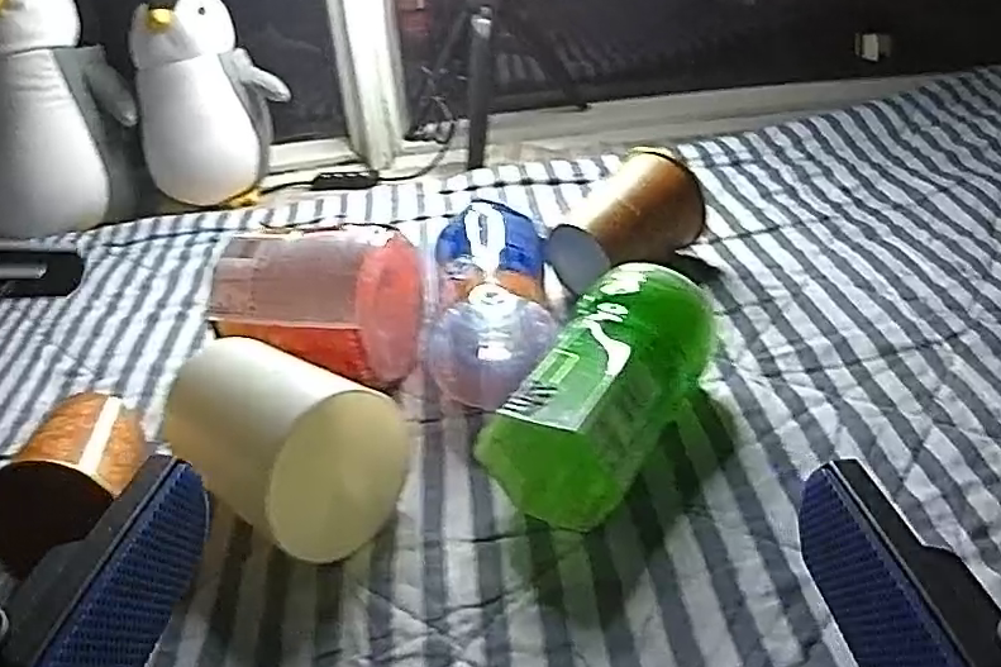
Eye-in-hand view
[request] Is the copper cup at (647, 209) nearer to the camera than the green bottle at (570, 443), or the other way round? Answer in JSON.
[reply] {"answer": "green bottle"}
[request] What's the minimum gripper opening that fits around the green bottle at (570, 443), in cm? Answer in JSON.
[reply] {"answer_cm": 5.7}
